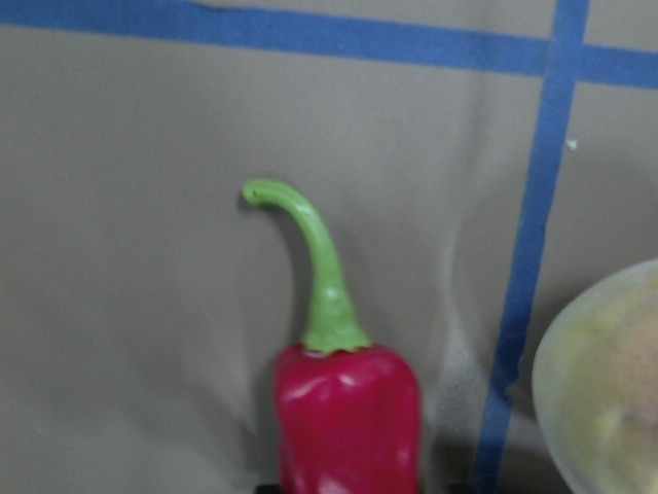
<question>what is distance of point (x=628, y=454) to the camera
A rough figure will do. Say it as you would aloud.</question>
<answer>Ten centimetres.</answer>
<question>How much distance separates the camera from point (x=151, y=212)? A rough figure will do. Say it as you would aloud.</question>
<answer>Thirteen centimetres.</answer>
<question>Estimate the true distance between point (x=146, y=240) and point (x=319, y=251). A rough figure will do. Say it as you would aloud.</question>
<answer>Five centimetres.</answer>
